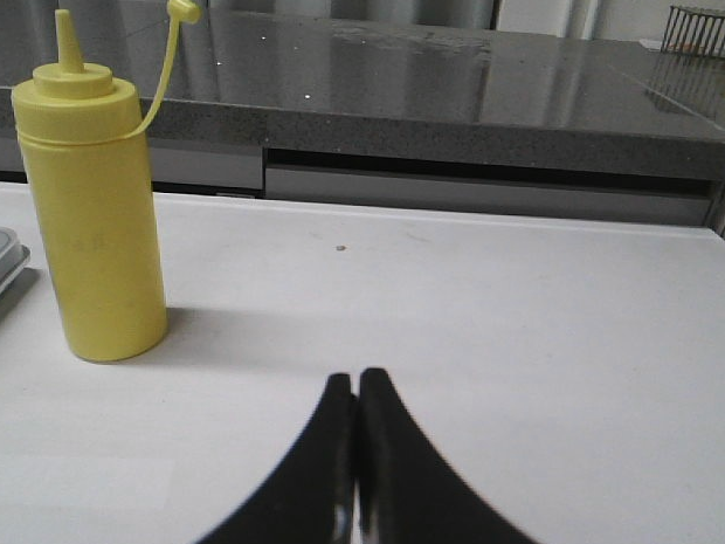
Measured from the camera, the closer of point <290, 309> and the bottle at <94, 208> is the bottle at <94, 208>.
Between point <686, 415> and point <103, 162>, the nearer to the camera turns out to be point <103, 162>.
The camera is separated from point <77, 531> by 267 millimeters.
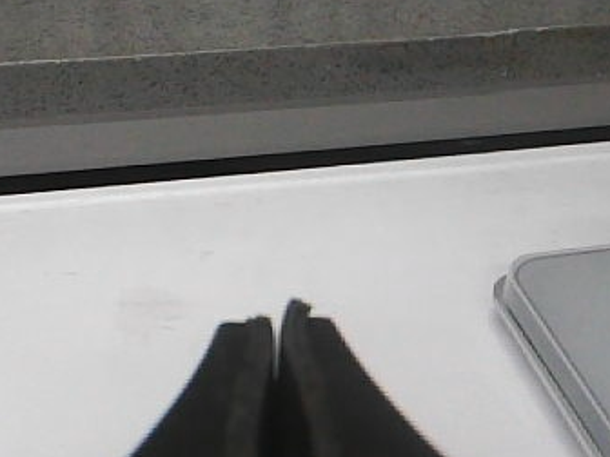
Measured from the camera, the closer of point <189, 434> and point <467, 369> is point <189, 434>.
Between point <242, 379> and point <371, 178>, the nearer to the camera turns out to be point <242, 379>.
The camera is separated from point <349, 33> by 576 millimeters.
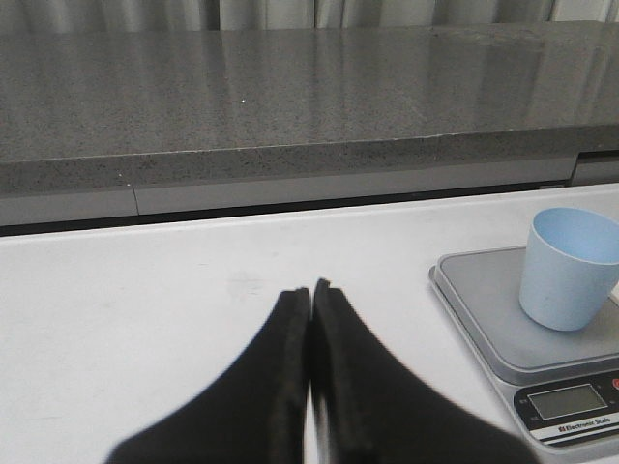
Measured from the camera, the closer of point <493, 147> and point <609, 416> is point <609, 416>.
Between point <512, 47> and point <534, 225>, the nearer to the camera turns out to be point <534, 225>.
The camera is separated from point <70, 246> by 546 millimeters.
